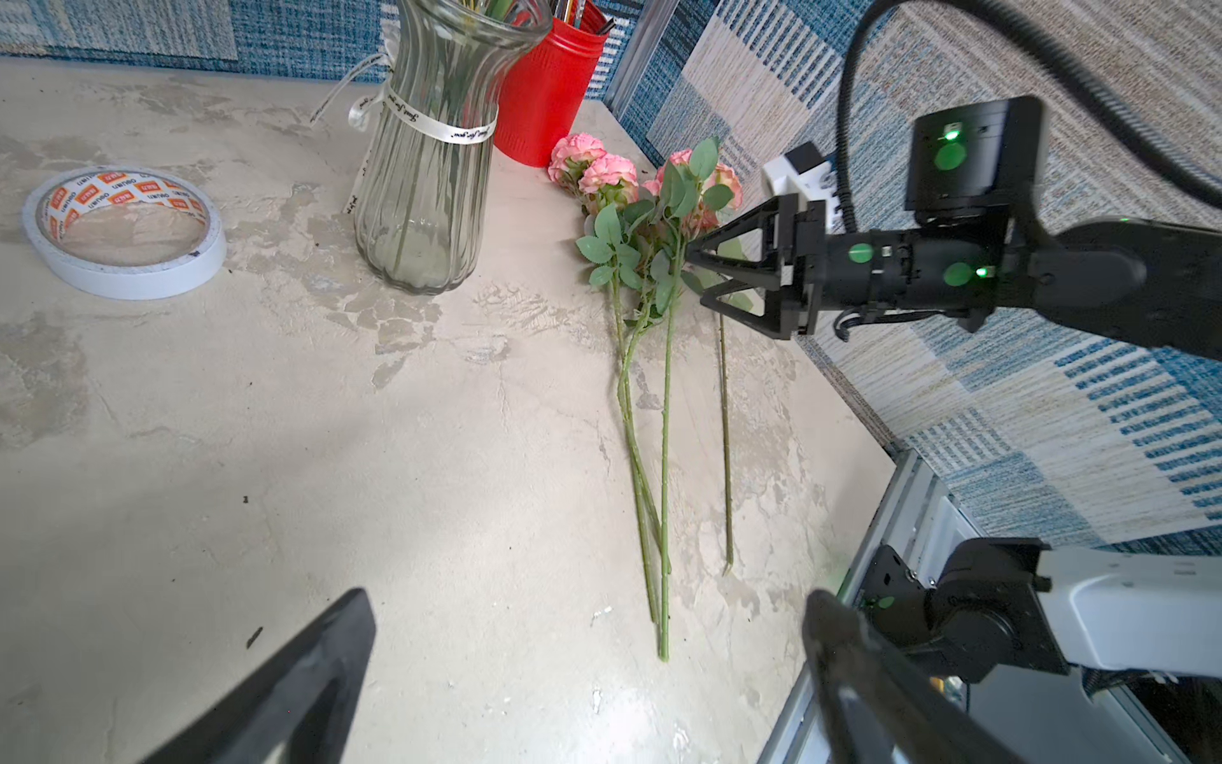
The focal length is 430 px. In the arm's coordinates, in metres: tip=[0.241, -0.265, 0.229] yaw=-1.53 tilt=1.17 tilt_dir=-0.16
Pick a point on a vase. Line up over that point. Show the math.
Vase: at (422, 195)
Spot straight below the gripper: (435, 678)
Error right in the image ≈ -0.081 m
Error up in the image ≈ 0.261 m
Image right, in the arm's axes = (cos(yaw), sin(yaw)) = (cos(-1.53), sin(-1.53)) = (0.041, -0.999)
Image up, in the arm's axes = (-sin(yaw), cos(yaw)) = (0.999, 0.041)
Move = error right × image right + error up × image up = -0.081 × (0.041, -0.999) + 0.261 × (0.999, 0.041) = (0.257, 0.092) m
New position = tip + move = (0.241, -0.265) + (0.257, 0.092) = (0.498, -0.173) m
Distance to move = √(0.257² + 0.092²) = 0.273 m
Lined up to begin with (within 0.02 m)? 0.273 ≥ 0.02, so no
